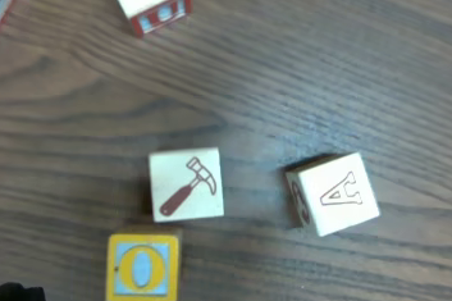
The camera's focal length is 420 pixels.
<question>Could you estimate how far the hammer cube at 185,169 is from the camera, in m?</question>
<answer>~0.179 m</answer>
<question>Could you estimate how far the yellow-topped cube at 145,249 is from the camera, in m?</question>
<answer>~0.177 m</answer>
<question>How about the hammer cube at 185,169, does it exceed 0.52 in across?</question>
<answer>yes</answer>
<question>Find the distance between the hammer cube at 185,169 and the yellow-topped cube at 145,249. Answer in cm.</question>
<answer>~3.8 cm</answer>
